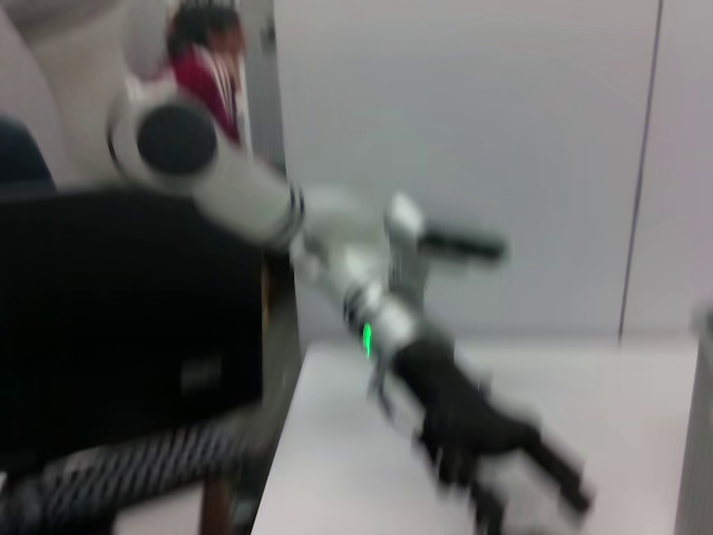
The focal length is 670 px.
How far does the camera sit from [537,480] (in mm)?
602

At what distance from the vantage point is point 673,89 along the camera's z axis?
0.724m

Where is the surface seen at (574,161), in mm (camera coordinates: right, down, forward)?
(237, -124, 763)

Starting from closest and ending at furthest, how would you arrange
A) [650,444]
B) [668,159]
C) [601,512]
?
[601,512], [650,444], [668,159]

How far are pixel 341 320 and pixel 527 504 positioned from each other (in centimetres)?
36.2

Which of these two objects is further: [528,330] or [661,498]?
[528,330]

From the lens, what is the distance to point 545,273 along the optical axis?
814 mm

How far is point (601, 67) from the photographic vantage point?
0.724 m

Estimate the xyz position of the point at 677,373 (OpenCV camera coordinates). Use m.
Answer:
(0.357, 0.117, 0.773)

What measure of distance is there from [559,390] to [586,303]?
0.130 meters

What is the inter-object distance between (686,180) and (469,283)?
267 mm

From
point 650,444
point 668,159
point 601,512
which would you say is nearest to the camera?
point 601,512

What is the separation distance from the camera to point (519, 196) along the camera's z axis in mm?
784

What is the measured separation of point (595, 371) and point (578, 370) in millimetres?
19

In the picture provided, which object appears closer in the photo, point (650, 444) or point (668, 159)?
point (650, 444)

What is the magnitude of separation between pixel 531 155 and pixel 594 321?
0.729 ft

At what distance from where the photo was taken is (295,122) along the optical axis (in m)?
0.784

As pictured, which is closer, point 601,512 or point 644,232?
point 601,512

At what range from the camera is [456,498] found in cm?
58.3

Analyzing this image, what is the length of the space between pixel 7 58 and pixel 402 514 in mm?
1274

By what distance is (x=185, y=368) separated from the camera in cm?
84.0

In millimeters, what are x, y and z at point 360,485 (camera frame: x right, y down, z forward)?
(-3, 192, 606)

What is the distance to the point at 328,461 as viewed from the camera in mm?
640
